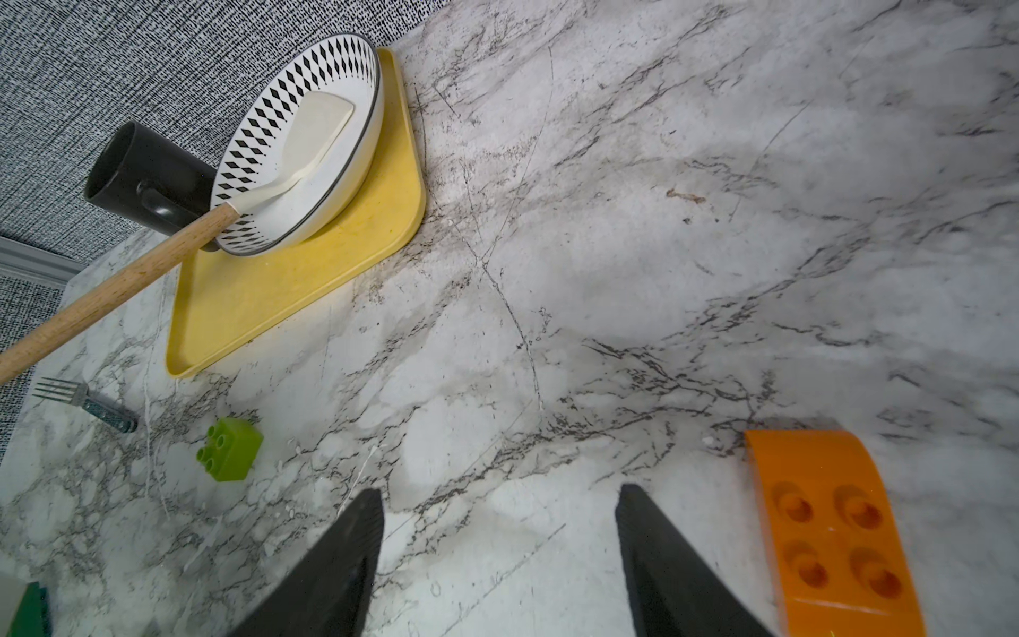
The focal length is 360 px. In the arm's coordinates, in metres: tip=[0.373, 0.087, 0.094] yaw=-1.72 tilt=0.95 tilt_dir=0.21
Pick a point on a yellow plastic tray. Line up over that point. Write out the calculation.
Yellow plastic tray: pixel (239, 295)
Going straight down, the gripper lands at: (577, 495)
Offset right in the image ≈ -0.315 m
Offset up in the image ≈ 0.153 m
Image right, in the arm's axes = (cos(yaw), sin(yaw)) = (cos(-1.72), sin(-1.72)) = (-0.149, -0.989)
Image up, in the arm's axes = (-sin(yaw), cos(yaw)) = (0.989, -0.149)
Move = offset right × image right + offset up × image up = -0.315 × (-0.149, -0.989) + 0.153 × (0.989, -0.149) = (0.198, 0.289) m
New position = tip + move = (0.373, 0.087) + (0.198, 0.289) = (0.571, 0.376) m
Length of the move = √(0.198² + 0.289²) = 0.350 m
Already lined up (within 0.02 m)? 0.350 ≥ 0.02, so no
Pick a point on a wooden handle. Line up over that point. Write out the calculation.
Wooden handle: pixel (132, 280)
Going straight down, the gripper lands at: (577, 495)
Offset right in the image ≈ -0.310 m
Offset up in the image ≈ 0.131 m
Image right, in the arm's axes = (cos(yaw), sin(yaw)) = (cos(-1.72), sin(-1.72)) = (-0.149, -0.989)
Image up, in the arm's axes = (-sin(yaw), cos(yaw)) = (0.989, -0.149)
Move = offset right × image right + offset up × image up = -0.310 × (-0.149, -0.989) + 0.131 × (0.989, -0.149) = (0.176, 0.287) m
New position = tip + move = (0.373, 0.087) + (0.176, 0.287) = (0.549, 0.374) m
Length of the move = √(0.176² + 0.287²) = 0.337 m
Already lined up (within 0.02 m)? 0.337 ≥ 0.02, so no
